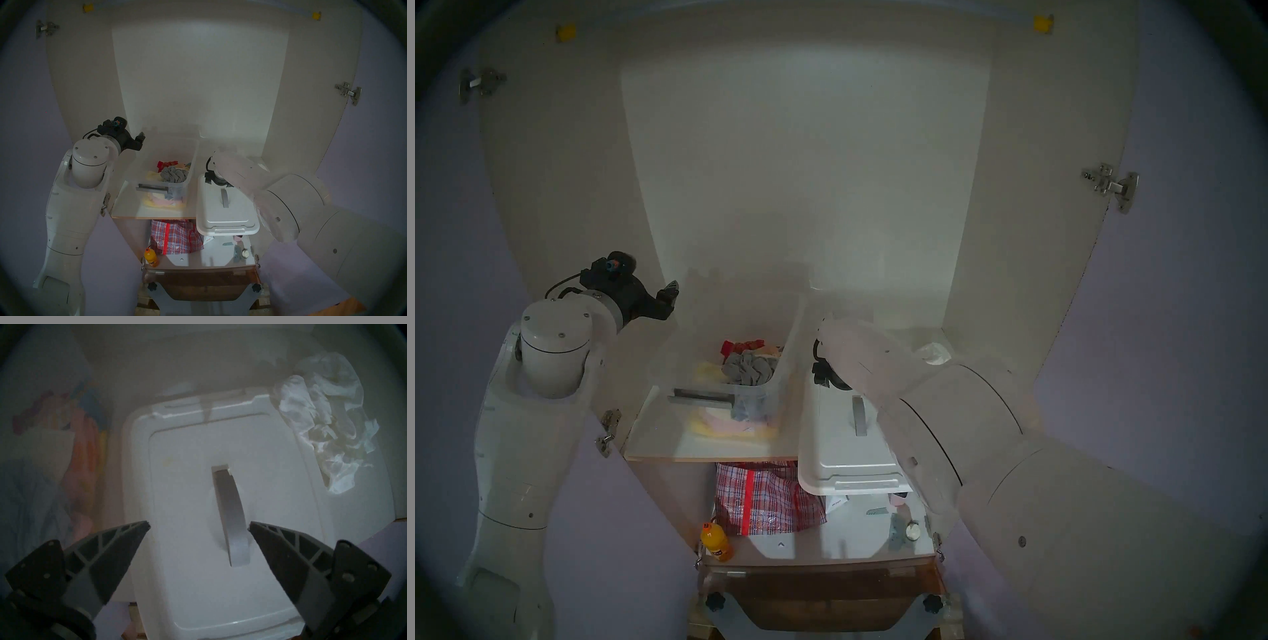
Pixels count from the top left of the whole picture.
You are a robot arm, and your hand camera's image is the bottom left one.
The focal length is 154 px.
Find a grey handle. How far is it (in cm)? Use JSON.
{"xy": [230, 511], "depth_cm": 18.8}
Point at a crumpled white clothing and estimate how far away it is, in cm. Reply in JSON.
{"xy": [326, 438], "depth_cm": 21.1}
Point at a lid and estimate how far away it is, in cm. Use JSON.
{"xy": [186, 456], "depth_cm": 23.4}
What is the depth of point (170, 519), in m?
0.215
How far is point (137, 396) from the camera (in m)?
0.276
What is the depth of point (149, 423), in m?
0.249
